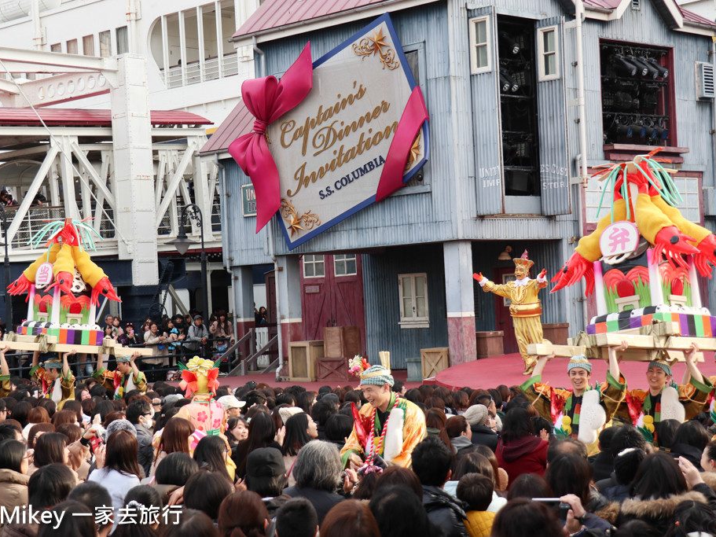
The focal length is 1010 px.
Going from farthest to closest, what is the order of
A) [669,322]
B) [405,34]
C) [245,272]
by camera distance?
[245,272] > [405,34] > [669,322]

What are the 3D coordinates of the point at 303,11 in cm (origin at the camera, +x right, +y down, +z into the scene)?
(-115, -544, 2138)

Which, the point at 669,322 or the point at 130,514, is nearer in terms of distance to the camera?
the point at 130,514

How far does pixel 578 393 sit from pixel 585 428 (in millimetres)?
746

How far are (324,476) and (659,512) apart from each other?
185cm

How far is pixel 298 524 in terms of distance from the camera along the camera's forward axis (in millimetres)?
4868

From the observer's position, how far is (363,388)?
7626 millimetres

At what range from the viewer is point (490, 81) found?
19302 millimetres

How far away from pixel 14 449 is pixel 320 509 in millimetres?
2141

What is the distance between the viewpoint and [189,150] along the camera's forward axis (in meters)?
29.7

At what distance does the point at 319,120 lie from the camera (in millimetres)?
20866

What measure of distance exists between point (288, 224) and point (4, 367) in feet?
27.3

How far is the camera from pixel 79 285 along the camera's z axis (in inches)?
667

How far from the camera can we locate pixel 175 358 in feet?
80.3

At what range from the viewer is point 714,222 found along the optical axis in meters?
22.7

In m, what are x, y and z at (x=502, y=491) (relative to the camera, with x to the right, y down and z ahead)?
(0.89, 1.38, 6.25)

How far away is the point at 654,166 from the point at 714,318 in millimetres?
2018

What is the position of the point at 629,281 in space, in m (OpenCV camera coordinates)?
(3.33, 0.15, 12.43)

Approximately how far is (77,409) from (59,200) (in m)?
20.1

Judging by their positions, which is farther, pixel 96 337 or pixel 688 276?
pixel 96 337

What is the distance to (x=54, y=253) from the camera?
17056 mm

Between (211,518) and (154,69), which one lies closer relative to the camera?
(211,518)

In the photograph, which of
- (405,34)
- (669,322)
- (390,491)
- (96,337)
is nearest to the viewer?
(390,491)
